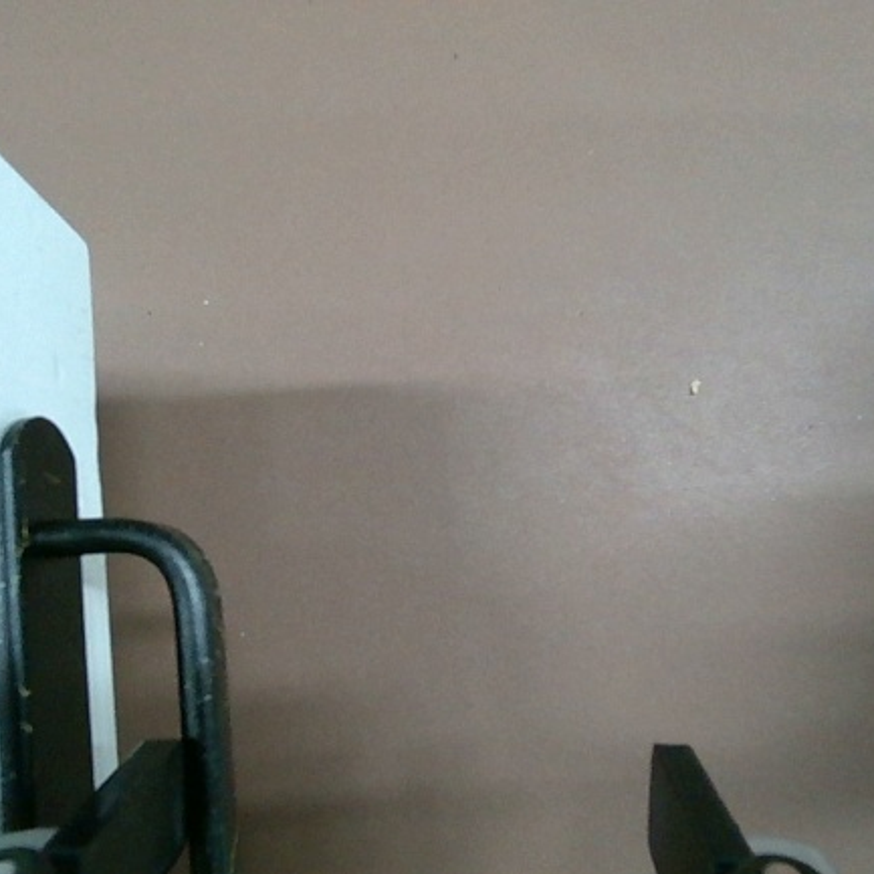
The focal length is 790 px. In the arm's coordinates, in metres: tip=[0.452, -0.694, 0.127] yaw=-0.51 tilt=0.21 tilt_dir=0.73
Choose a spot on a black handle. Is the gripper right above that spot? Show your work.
Black handle: pixel (194, 709)
Going straight down, the gripper lands at: (421, 695)
Gap right in the image ≈ -0.041 m
Gap up in the image ≈ 0.020 m
Image right, in the arm's axes = (cos(yaw), sin(yaw)) = (cos(-0.51), sin(-0.51)) = (0.873, -0.488)
Image up, in the arm's axes = (-sin(yaw), cos(yaw)) = (0.488, 0.873)
Move = gap right × image right + gap up × image up = -0.041 × (0.873, -0.488) + 0.020 × (0.488, 0.873) = (-0.026, 0.037) m
Target = tip + move = (0.452, -0.694) + (-0.026, 0.037) = (0.426, -0.657) m
Length of the move = √((-0.026)² + 0.037²) = 0.045 m
Lined up (within 0.02 m)? 0.045 ≥ 0.02, so no
